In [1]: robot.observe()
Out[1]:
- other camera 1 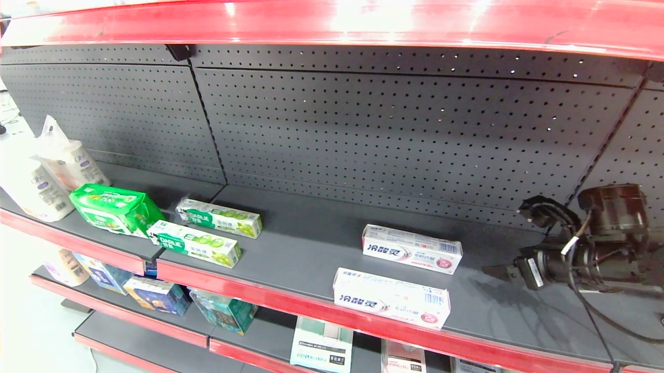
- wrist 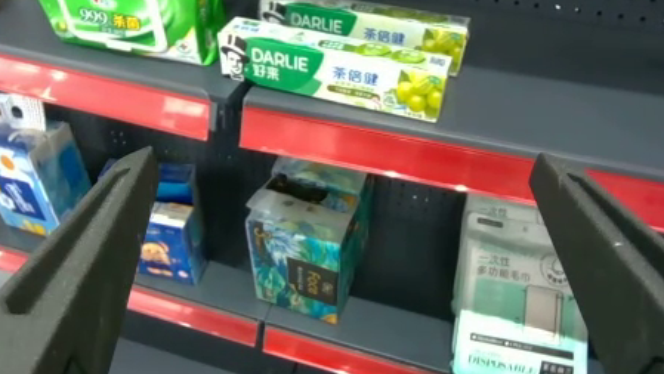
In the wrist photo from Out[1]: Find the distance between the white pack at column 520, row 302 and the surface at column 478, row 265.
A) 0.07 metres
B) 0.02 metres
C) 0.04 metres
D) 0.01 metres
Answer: A) 0.07 metres
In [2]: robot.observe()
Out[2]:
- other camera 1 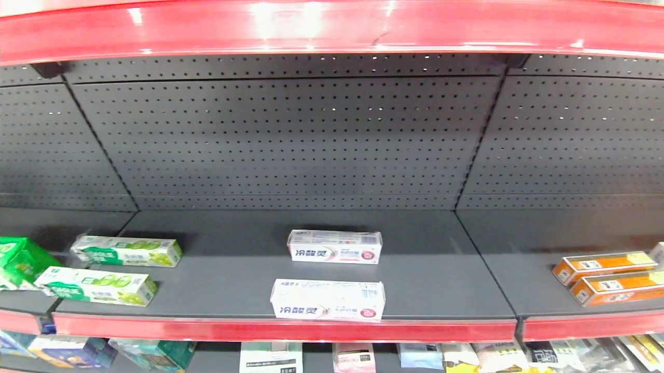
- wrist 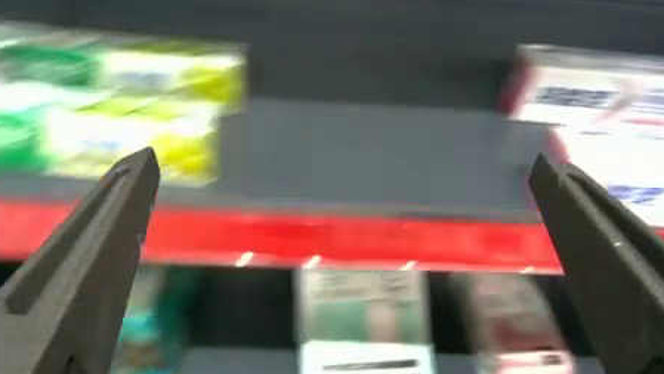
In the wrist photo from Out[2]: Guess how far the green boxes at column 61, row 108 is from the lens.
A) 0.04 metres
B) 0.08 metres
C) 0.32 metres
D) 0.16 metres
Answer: C) 0.32 metres
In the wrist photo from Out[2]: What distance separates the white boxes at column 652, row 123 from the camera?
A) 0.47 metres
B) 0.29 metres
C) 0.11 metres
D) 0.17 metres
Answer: A) 0.47 metres
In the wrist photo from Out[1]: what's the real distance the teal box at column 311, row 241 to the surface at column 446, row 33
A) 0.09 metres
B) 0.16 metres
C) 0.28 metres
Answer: C) 0.28 metres
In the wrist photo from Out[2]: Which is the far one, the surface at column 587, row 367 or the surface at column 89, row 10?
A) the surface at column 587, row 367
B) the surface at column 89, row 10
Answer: A) the surface at column 587, row 367
